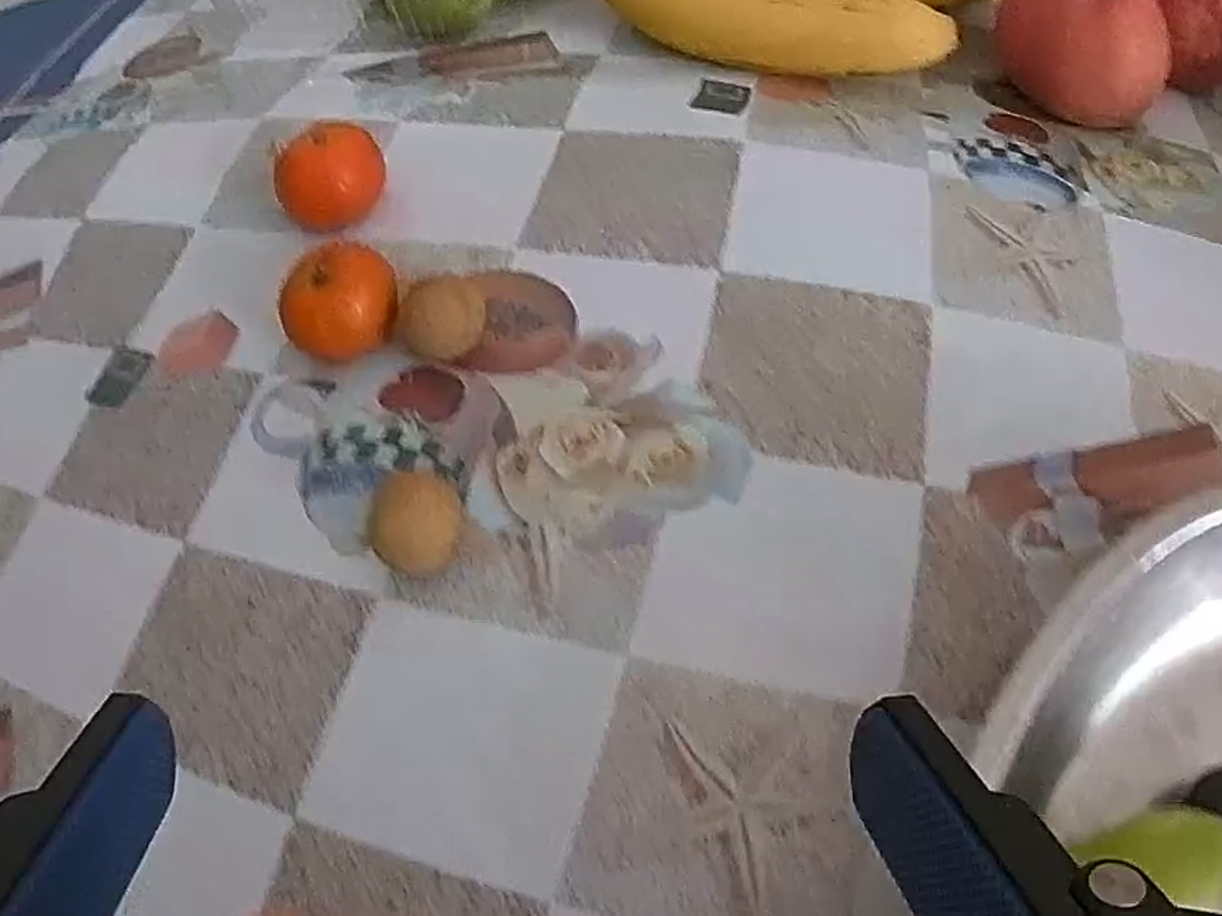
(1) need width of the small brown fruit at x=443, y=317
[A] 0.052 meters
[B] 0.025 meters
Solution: B
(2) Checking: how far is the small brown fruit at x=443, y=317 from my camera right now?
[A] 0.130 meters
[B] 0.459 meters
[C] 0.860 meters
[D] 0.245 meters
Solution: D
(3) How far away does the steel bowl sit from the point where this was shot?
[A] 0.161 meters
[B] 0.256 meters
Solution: A
